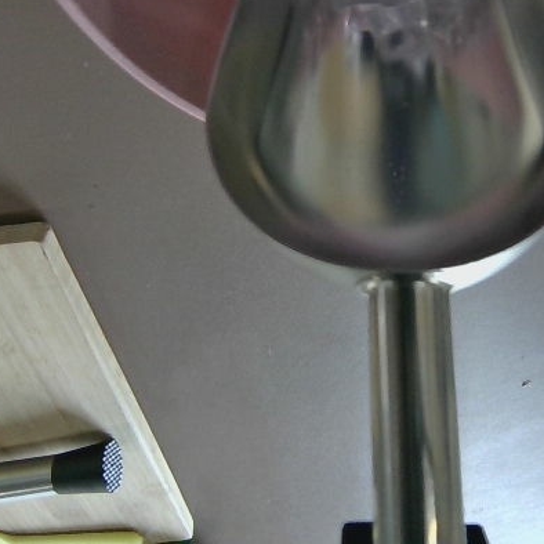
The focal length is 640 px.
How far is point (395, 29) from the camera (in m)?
0.13
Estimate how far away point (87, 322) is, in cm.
35.9
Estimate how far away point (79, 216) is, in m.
0.33
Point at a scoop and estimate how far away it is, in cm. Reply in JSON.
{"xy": [401, 119], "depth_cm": 12.2}
